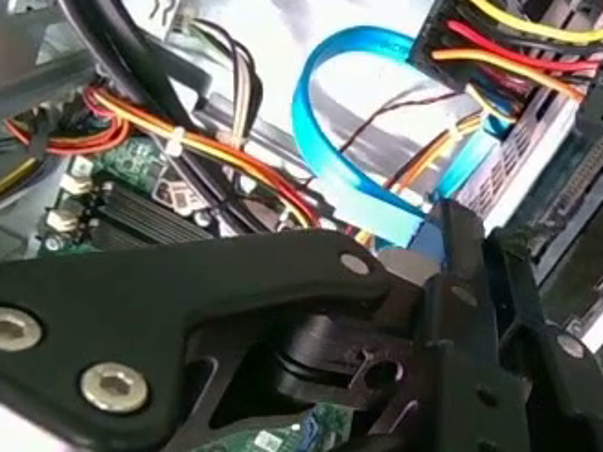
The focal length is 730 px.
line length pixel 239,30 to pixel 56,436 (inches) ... 11
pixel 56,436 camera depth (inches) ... 3
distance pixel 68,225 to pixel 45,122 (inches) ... 2
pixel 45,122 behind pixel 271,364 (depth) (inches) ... 8
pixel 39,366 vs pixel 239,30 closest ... pixel 39,366
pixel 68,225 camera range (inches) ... 14
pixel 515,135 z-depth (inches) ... 9
